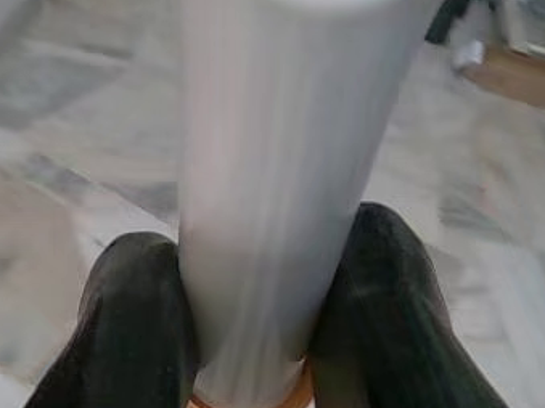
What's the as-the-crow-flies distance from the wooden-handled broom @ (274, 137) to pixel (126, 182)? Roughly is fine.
Pixel (126, 182) lies at a distance from the wooden-handled broom @ (274, 137) of about 111cm.
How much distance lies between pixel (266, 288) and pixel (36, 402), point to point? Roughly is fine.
The segment joining pixel (266, 288) and pixel (36, 402) has a length of 3cm.
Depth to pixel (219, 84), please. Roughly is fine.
In this image, the depth of pixel (219, 84) is roughly 6cm.
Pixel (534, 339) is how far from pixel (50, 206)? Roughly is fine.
Pixel (50, 206) and pixel (534, 339) sit about 83cm from each other.
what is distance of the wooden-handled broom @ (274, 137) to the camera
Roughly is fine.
The wooden-handled broom @ (274, 137) appears at a camera distance of 6cm.
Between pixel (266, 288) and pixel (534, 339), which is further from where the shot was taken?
As for pixel (534, 339) and pixel (266, 288), the farther away is pixel (534, 339).
